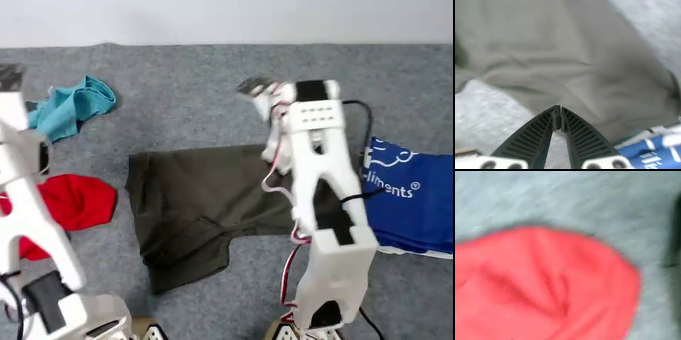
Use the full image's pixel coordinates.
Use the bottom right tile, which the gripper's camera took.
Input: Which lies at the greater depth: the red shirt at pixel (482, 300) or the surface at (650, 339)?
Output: surface at (650, 339)
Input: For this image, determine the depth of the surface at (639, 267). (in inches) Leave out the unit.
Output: 9.6
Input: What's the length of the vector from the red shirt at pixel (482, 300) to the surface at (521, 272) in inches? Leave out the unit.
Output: 1.2
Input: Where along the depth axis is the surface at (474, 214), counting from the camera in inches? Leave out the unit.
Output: 9.6
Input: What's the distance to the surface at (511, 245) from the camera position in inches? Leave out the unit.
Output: 8.9
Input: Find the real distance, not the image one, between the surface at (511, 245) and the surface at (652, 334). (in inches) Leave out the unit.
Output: 4.6
